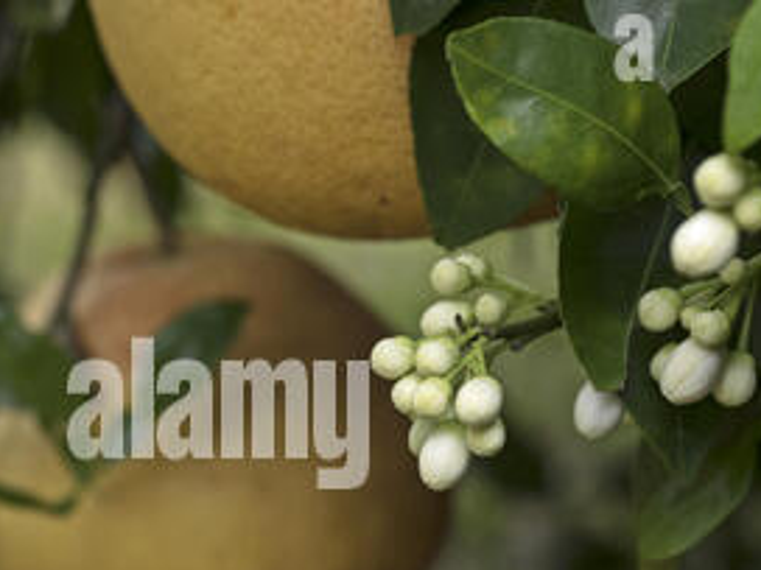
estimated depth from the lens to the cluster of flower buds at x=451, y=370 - 0.55 metres
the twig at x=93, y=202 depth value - 0.79 metres
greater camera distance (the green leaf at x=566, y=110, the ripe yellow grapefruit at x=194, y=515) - The ripe yellow grapefruit
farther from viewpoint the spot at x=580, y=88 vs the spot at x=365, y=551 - The spot at x=365, y=551
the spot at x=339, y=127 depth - 0.62 metres
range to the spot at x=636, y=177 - 0.54 metres
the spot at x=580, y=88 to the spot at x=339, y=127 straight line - 0.09 metres
